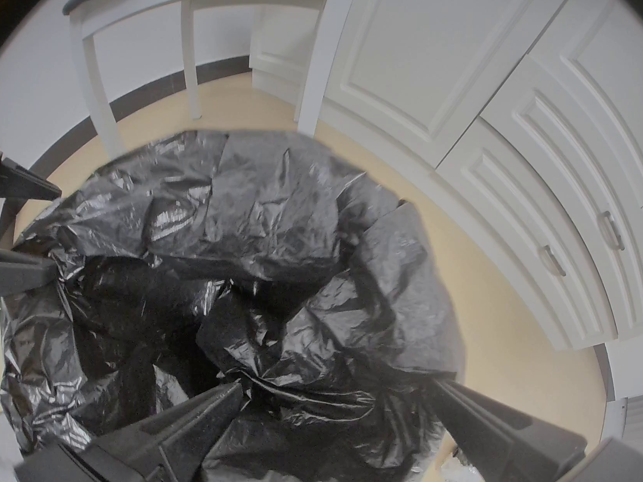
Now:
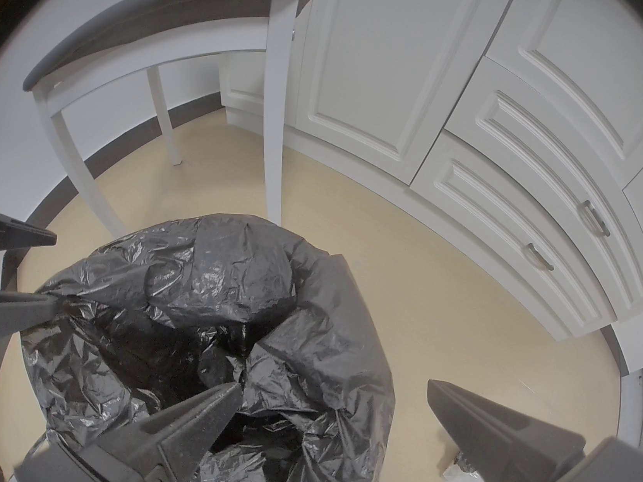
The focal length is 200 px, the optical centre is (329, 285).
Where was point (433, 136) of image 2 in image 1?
[467, 121]
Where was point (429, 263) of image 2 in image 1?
[446, 249]
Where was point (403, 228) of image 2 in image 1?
[423, 211]
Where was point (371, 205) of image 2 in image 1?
[394, 183]
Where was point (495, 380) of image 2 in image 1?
[498, 378]
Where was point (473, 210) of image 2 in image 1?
[496, 202]
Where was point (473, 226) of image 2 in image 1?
[494, 219]
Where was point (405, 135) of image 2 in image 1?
[438, 117]
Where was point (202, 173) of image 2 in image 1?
[221, 128]
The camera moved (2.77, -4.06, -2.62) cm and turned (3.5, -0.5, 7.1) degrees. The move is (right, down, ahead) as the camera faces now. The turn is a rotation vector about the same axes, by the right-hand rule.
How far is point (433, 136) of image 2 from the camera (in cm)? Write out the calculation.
In image 1: (467, 121)
Lens distortion: too large to triangulate
Depth by eye ≈ 36.0 cm
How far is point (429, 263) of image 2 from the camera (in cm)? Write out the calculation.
In image 1: (446, 249)
Lens distortion: too large to triangulate
Depth by eye ≈ 49.6 cm
